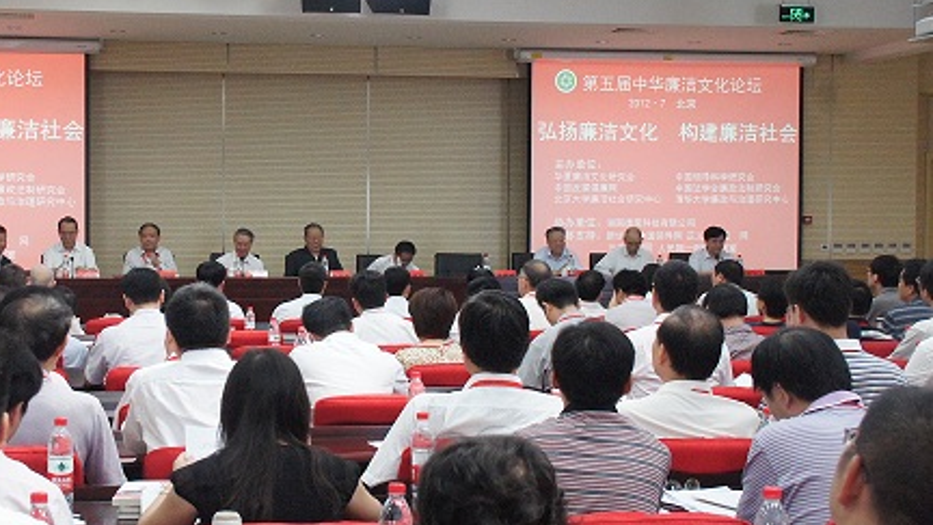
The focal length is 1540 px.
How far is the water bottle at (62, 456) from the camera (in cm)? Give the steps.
Endpoints: (66, 419), (66, 501)
Real size ~ 21.2 cm
Size in the image = 501 - 419 = 82 px
Depth = focal length * real size / size in the image = 1540 * 21.2 / 82 = 398.1 cm
